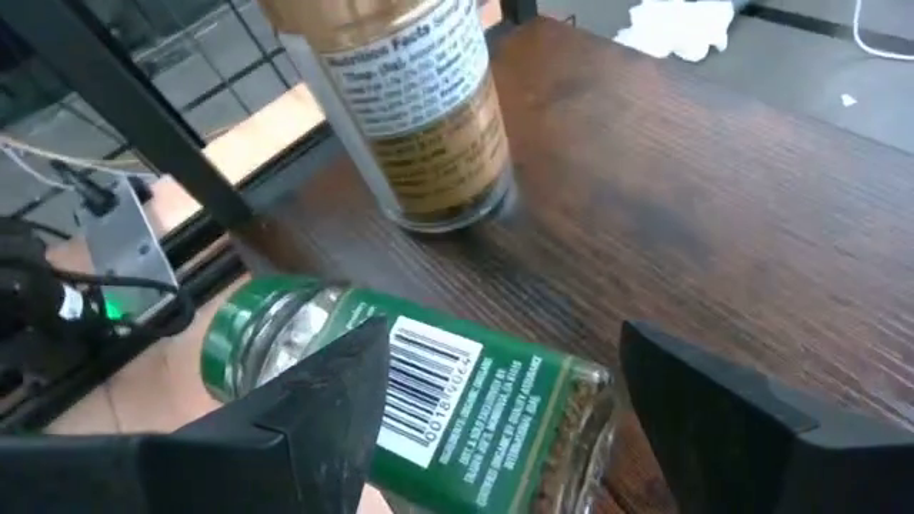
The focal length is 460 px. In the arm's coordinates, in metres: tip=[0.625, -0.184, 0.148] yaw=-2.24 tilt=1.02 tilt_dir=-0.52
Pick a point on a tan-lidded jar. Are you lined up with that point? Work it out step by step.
Tan-lidded jar: pixel (407, 114)
Where the gripper would land, going straight down: (507, 336)
Gap right in the image ≈ -0.021 m
Gap up in the image ≈ 0.061 m
Image right, in the arm's axes = (cos(yaw), sin(yaw)) = (cos(-2.24), sin(-2.24)) = (-0.620, -0.784)
Image up, in the arm's axes = (-sin(yaw), cos(yaw)) = (0.784, -0.620)
Move = gap right × image right + gap up × image up = -0.021 × (-0.620, -0.784) + 0.061 × (0.784, -0.620) = (0.061, -0.021) m
Target = tip + move = (0.625, -0.184) + (0.061, -0.021) = (0.686, -0.205) m
Length of the move = √(0.061² + (-0.021)²) = 0.065 m
Lined up (within 0.02 m)? 0.065 ≥ 0.02, so no
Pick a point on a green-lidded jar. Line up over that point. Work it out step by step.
Green-lidded jar: pixel (414, 393)
Where the gripper would land, going straight down: (507, 336)
Gap right in the image ≈ -0.021 m
Gap up in the image ≈ -0.013 m
Image right, in the arm's axes = (cos(yaw), sin(yaw)) = (cos(-2.24), sin(-2.24)) = (-0.620, -0.784)
Image up, in the arm's axes = (-sin(yaw), cos(yaw)) = (0.784, -0.620)
Move = gap right × image right + gap up × image up = -0.021 × (-0.620, -0.784) + (-0.013) × (0.784, -0.620) = (0.003, 0.025) m
Target = tip + move = (0.625, -0.184) + (0.003, 0.025) = (0.628, -0.159) m
Length of the move = √(0.003² + 0.025²) = 0.025 m
Lined up before the move (within 0.02 m)? 0.025 ≥ 0.02, so no
